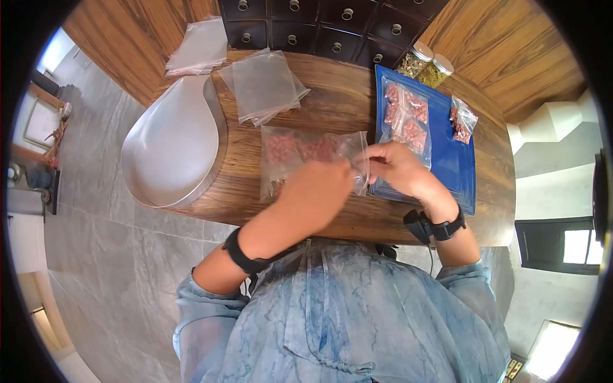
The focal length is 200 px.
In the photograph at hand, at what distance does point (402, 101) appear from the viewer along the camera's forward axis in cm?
34.6

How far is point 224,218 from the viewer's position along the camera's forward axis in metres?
0.33

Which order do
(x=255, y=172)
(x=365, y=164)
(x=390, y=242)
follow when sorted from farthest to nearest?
(x=390, y=242) → (x=255, y=172) → (x=365, y=164)

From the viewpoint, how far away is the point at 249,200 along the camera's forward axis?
0.34m

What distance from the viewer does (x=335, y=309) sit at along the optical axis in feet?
0.64

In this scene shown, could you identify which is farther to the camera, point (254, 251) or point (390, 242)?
point (390, 242)

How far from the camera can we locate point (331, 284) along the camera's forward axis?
0.755 feet

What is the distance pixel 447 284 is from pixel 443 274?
0.04 meters

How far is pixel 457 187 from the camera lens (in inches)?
14.89

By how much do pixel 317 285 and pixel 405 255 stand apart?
3.789ft

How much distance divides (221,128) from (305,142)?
167mm

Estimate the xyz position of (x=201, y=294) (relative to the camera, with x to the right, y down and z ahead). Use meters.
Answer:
(-0.154, 0.139, 0.228)

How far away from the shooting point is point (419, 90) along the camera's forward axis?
0.38 metres

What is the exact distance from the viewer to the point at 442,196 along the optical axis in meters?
0.23

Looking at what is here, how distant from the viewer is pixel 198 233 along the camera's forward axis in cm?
101.8

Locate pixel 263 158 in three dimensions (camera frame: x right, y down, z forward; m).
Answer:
(-0.077, -0.069, 0.328)

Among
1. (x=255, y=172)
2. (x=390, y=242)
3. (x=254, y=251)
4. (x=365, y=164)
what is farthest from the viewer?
(x=390, y=242)

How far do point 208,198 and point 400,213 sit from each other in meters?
0.37

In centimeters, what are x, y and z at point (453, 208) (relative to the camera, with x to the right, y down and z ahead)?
(21.2, 1.4, 22.9)

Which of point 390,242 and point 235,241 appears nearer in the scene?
point 235,241

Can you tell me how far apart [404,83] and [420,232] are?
0.35 m

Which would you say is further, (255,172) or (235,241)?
(255,172)

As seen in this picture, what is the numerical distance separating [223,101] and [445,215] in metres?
0.45
